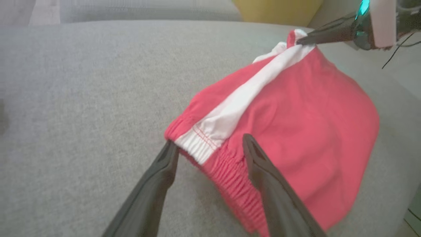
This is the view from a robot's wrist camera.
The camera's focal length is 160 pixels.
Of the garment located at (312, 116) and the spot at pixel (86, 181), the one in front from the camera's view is the spot at pixel (86, 181).
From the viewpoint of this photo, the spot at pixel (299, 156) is twelve centimetres away.
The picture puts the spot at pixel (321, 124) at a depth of fifteen centimetres.
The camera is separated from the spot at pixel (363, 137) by sixteen centimetres.
